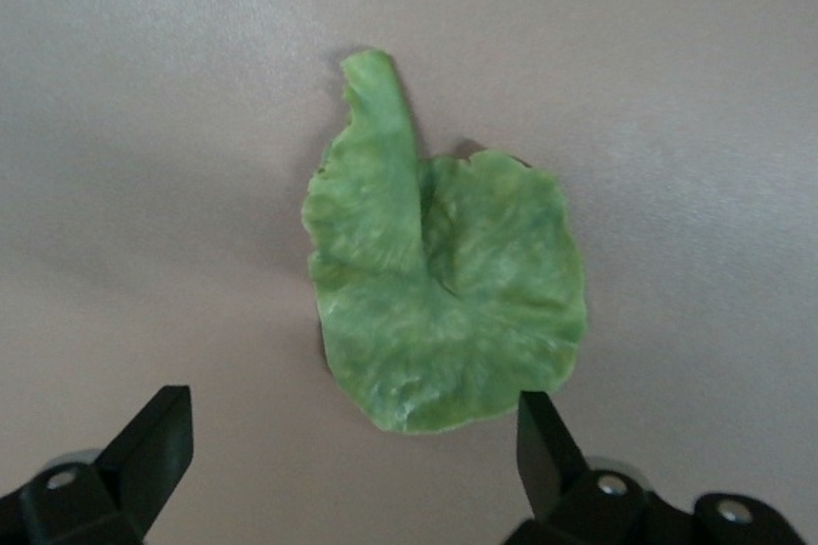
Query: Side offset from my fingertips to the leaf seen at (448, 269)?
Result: Right by 0.032 metres
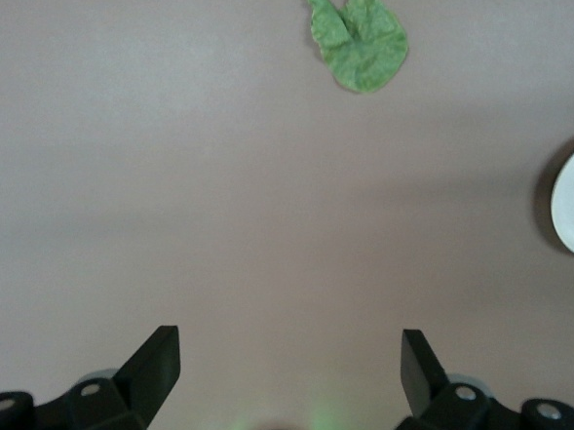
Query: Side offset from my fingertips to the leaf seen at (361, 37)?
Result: Right by 0.068 metres
